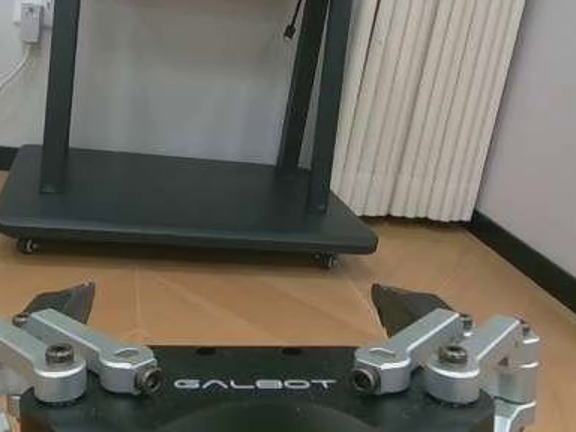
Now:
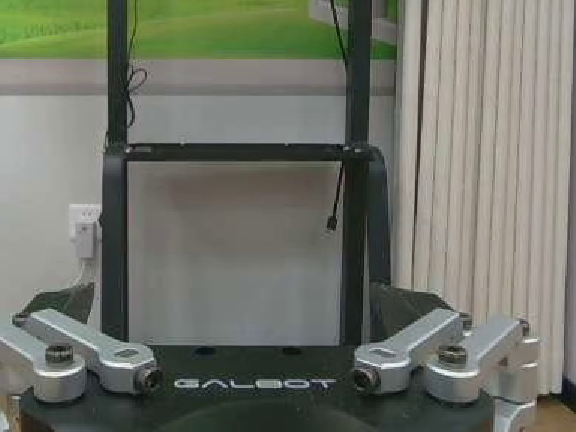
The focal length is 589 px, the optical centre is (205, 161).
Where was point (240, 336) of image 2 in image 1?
[181, 145]
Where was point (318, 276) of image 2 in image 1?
[266, 94]
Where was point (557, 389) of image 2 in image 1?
[466, 217]
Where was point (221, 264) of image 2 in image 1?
[170, 70]
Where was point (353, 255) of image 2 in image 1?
[304, 70]
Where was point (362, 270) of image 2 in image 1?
[311, 86]
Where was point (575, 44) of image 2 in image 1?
out of view
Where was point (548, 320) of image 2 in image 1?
[473, 153]
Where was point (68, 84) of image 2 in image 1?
out of view
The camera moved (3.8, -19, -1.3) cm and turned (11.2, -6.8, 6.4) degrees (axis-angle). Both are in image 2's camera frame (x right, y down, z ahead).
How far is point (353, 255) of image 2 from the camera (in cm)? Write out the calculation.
In image 1: (304, 70)
Lens distortion: small
Without the rotation = (304, 70) rotated by (-11.2, 6.8, -6.4) degrees = (371, 170)
Disparity in y = 170 - 255 = -85 px
Pixels from centre = 170 - 161 = 9 px
Depth = (focal length * move down - pixels from centre * move ahead) / disparity = (589 * (-19) - 9 * (-1.3)) / (-85) = (-11191 - (-11.7)) / (-85) = -11179.3 / (-85) = 131.5 cm
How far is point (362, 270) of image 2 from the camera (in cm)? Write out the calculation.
In image 1: (311, 86)
Lens distortion: small
Without the rotation = (311, 86) rotated by (-11.2, 6.8, -6.4) degrees = (381, 185)
Disparity in y = 185 - 270 = -85 px
Pixels from centre = 185 - 161 = 24 px
Depth = (focal length * move down - pixels from centre * move ahead) / disparity = (589 * (-19) - 24 * (-1.3)) / (-85) = (-11191 - (-31.2)) / (-85) = -11159.8 / (-85) = 131.3 cm
